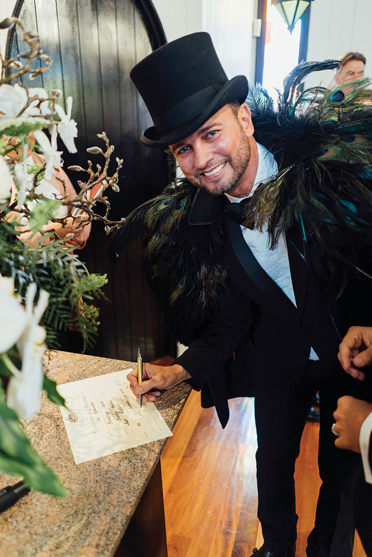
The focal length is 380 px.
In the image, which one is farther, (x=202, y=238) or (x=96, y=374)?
(x=202, y=238)

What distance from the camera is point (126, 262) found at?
8.12 feet

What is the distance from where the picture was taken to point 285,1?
120 inches

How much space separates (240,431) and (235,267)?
1218 millimetres

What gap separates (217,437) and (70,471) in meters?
1.49

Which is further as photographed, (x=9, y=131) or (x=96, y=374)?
(x=96, y=374)

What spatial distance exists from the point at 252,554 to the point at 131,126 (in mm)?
2235

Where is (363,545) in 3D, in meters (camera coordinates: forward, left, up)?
(1.04, -0.49, -0.73)

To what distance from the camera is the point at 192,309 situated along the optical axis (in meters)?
1.34

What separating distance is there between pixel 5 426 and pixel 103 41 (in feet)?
7.38

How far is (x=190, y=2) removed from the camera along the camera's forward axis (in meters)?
2.05

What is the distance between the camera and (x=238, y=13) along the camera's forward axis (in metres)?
2.89

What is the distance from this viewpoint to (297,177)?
0.91m

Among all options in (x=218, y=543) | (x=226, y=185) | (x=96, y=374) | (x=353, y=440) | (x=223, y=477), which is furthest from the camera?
(x=223, y=477)

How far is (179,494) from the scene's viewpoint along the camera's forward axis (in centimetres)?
172

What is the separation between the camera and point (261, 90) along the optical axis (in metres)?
1.34

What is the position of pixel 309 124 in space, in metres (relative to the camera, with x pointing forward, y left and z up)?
(1.10, -0.36, 0.45)

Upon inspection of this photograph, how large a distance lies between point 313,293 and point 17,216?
2.86 feet

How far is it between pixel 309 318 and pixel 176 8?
1.91 metres

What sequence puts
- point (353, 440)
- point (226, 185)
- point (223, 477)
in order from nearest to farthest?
point (353, 440), point (226, 185), point (223, 477)

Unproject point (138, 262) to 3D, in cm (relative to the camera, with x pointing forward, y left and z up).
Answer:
(253, 31, 11)

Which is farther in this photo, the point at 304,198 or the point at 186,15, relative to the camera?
the point at 186,15

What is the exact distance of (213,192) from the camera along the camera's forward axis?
1.23 metres
